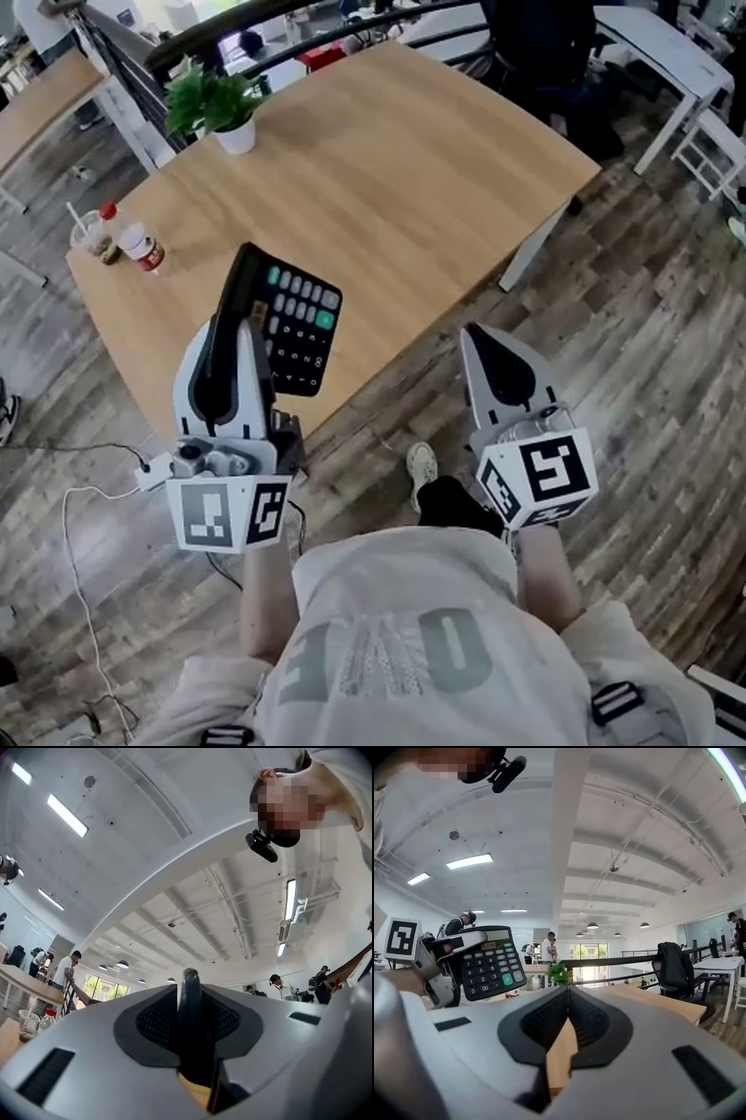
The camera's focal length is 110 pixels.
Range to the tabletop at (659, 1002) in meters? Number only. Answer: 0.48
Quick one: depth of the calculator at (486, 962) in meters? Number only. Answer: 0.19
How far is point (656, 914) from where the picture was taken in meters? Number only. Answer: 4.96
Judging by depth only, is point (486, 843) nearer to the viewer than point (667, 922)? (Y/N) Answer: Y
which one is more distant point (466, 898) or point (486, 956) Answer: point (466, 898)
